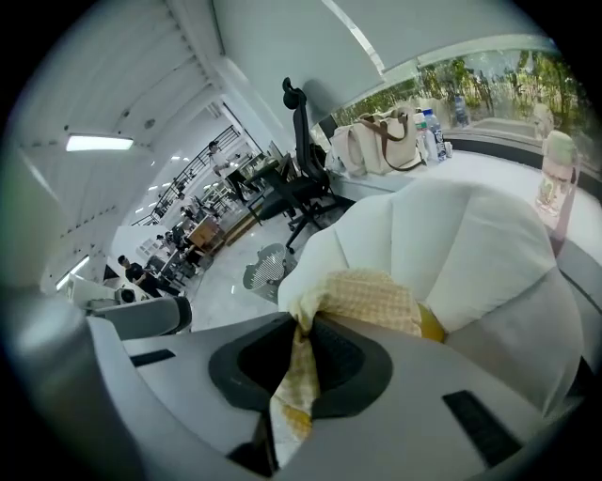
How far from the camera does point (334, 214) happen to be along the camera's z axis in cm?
132.4

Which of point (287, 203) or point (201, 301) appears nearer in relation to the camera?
point (287, 203)

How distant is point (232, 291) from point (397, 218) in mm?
1670

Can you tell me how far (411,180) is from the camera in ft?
1.499

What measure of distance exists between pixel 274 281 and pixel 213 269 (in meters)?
2.434

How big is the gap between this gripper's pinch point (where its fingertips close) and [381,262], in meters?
0.443

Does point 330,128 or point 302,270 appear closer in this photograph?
point 302,270

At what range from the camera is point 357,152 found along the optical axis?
0.604 meters

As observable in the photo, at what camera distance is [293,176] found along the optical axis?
1565 millimetres

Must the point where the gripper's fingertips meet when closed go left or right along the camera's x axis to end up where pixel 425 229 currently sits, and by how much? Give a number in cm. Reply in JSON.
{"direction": "right", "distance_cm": 35.0}

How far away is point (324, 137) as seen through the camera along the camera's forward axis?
124.3cm

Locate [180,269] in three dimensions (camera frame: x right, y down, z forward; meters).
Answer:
(-3.465, 0.738, 3.195)

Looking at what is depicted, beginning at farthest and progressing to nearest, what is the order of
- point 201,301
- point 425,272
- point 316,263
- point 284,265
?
point 201,301
point 284,265
point 316,263
point 425,272

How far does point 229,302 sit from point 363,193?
1622 mm

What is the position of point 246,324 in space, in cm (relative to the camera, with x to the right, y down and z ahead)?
(-3.5, 5.0, 7.6)

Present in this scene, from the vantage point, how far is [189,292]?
2.489 meters

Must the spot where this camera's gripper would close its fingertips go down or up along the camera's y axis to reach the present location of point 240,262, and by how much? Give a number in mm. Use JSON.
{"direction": "down", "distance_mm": 229}

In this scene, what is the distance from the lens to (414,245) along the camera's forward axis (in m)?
0.361

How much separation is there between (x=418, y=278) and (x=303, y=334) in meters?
0.424

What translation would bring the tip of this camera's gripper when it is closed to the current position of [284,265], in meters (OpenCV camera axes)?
(-0.091, 0.061, 0.598)

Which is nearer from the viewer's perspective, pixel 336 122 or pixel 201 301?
pixel 336 122

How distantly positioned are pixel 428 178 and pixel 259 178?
2.656 ft

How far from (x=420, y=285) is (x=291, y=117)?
6.180 ft

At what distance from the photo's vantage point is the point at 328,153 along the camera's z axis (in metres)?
0.843

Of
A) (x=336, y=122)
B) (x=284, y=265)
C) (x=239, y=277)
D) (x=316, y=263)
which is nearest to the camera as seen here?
(x=316, y=263)

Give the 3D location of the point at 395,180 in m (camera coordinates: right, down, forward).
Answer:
(0.403, -0.274, 0.534)

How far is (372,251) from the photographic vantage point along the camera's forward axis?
1.561 ft
